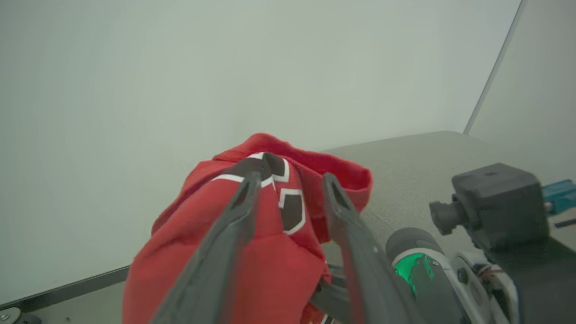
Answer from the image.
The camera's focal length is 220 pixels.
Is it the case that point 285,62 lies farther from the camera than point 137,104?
yes

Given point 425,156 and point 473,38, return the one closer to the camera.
point 425,156

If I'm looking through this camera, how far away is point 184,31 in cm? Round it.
42 cm

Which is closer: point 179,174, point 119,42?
point 119,42

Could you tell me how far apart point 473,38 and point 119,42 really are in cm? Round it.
132 cm

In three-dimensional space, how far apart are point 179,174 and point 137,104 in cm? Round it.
19 cm

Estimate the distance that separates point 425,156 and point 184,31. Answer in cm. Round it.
77 cm

